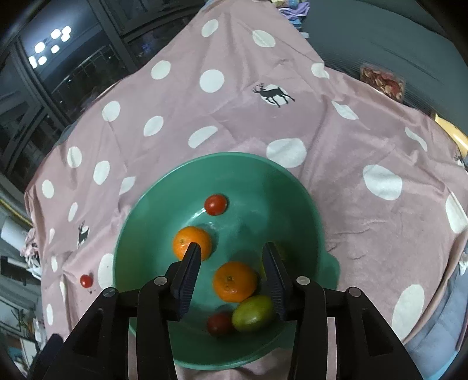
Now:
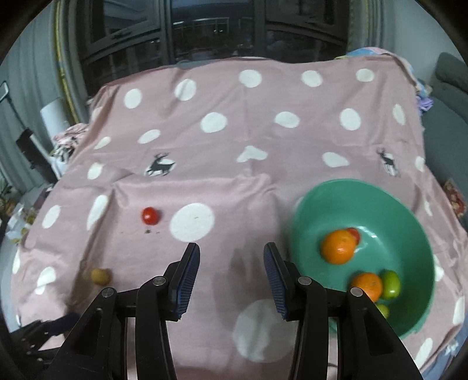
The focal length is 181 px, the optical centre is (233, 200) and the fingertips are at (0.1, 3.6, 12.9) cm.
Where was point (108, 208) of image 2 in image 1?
[67, 289]
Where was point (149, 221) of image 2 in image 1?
[86, 285]
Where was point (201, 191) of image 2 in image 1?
[102, 245]
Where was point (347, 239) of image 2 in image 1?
[184, 239]
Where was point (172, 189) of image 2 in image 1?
[88, 254]
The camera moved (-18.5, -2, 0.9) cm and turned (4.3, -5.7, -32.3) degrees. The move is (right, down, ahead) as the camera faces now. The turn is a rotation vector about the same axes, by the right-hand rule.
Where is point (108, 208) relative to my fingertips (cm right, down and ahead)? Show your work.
In image 1: (67, 289)
Lens distortion: too large to triangulate
Depth ≈ 25.2 cm
Right of the camera ≈ -21.1 cm
Down from the camera ≈ 1.3 cm
Offset = (right, down, depth) - fingertips = (-21.1, 1.3, 25.2) - (0.1, 3.6, 12.9) = (-21.2, -2.3, 12.3) cm
Between the fingers? no
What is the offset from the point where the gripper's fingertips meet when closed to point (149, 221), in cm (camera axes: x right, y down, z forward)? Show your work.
In image 1: (86, 285)
Lens distortion: too large to triangulate
Depth ≈ 24.5 cm
Right of the camera ≈ -12.4 cm
Down from the camera ≈ 3.1 cm
Offset = (right, down, depth) - fingertips = (-12.4, 3.1, 24.5) - (0.1, 3.6, 12.9) = (-12.5, -0.5, 11.6) cm
Between the fingers? no
